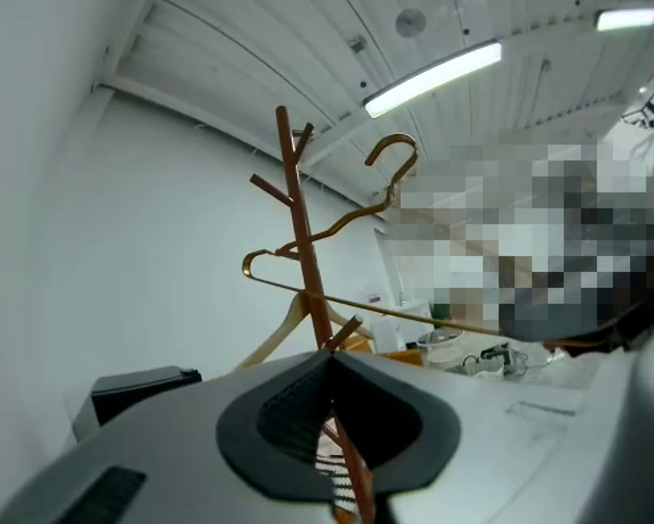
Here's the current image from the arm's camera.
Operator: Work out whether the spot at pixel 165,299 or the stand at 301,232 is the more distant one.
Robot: spot at pixel 165,299
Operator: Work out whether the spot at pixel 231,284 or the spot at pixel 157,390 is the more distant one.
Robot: spot at pixel 231,284
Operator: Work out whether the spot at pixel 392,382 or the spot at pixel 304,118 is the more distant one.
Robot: spot at pixel 304,118
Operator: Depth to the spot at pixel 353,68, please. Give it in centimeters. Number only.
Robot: 120.1
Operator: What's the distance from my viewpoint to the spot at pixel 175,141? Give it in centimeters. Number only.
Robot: 110.6
